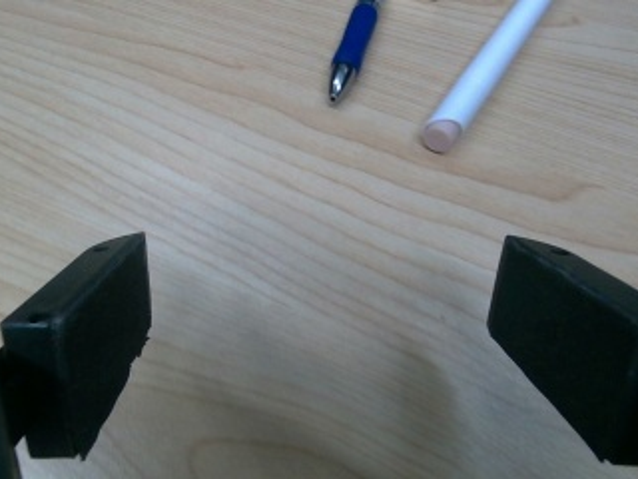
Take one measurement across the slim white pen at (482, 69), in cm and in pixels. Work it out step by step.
Physical span ≈ 1.2 cm
Endpoints: (472, 62), (498, 81)
Apparent span = sqrt((498 - 472)^2 + (81 - 62)^2) = 32 px
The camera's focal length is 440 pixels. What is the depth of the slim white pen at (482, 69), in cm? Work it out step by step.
Depth = focal length * physical span / apparent span = 440 * 1.2 / 32 = 16.5 cm
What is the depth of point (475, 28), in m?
0.190
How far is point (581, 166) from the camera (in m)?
0.149
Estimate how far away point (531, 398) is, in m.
0.111
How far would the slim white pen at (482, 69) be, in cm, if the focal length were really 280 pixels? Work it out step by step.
Depth = focal length * physical span / apparent span = 280 * 1.2 / 32 = 10.5 cm
